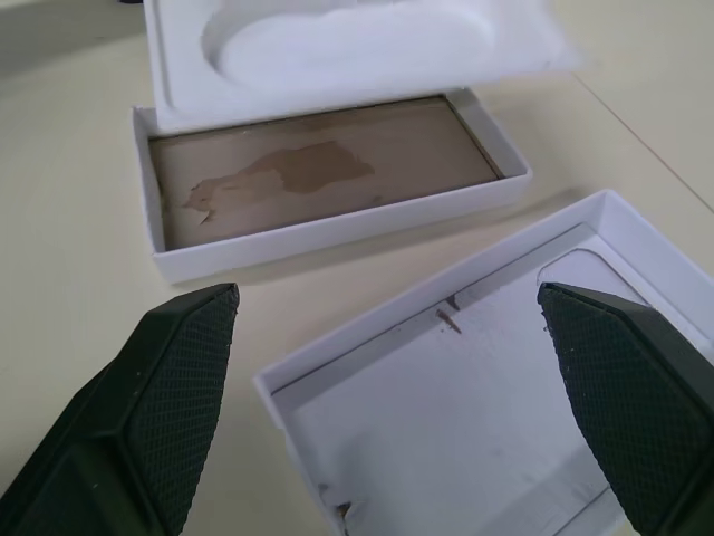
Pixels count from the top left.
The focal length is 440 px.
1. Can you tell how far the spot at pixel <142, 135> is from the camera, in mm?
roughly 213mm
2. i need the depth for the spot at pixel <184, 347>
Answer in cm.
roughly 7.1cm
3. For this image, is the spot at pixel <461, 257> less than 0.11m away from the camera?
no
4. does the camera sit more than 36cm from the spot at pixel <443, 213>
no
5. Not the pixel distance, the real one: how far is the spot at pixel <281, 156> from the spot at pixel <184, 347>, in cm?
roughly 16.5cm
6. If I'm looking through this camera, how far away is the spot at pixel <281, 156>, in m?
roughly 0.220m
